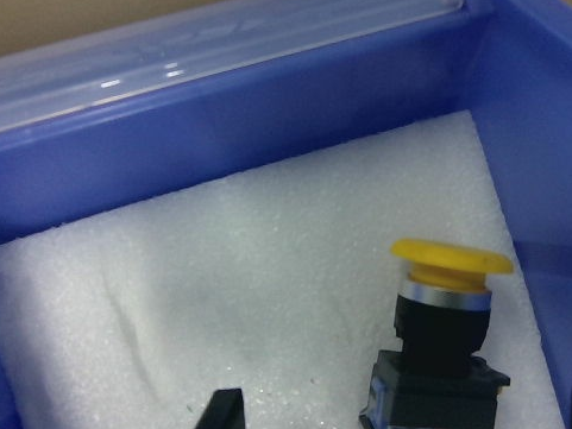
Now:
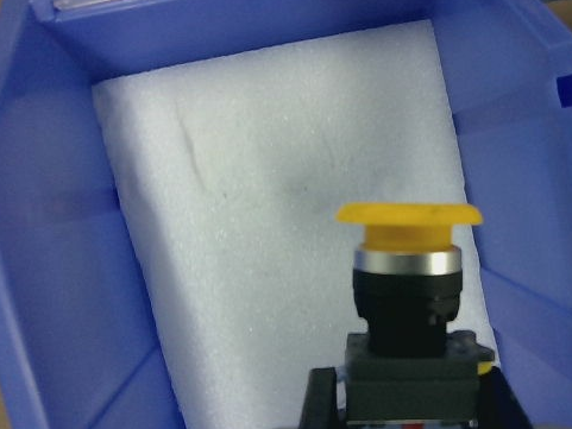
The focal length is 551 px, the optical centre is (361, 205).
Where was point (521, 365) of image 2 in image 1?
out of view
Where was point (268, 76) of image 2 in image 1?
[242, 216]
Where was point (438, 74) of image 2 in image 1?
[488, 186]
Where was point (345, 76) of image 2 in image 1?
[356, 204]
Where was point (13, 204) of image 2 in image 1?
out of view
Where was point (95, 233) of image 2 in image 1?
out of view
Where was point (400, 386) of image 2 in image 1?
moved
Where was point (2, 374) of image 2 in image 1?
out of view
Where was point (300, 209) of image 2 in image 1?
[307, 412]
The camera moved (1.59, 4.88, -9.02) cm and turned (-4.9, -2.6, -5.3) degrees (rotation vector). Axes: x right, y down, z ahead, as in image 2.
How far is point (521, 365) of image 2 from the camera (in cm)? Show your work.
Same point in image 1: out of view, so can't triangulate
Estimated depth ≈ 26.6 cm
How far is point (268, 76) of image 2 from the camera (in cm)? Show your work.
Same point in image 1: (242, 216)
Lens distortion: small
Corrected for the turn = (242, 216) rotated by (4.9, 2.6, 5.3) degrees = (269, 159)
Shift in y = 159 - 76 = 83 px
Pixels from centre = 159 - 205 = -46 px
Depth = (focal length × move down - pixels from centre × move ahead) / shift = (551 × 4.88 - (-46) × (-9.02)) / 83 = (2688.88 - 414.92) / 83 = 2273.96 / 83 = 27.4 cm
